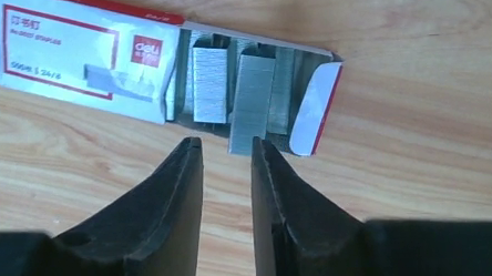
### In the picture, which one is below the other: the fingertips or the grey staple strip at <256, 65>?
The fingertips

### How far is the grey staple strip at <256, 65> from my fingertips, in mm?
Approximately 35 millimetres

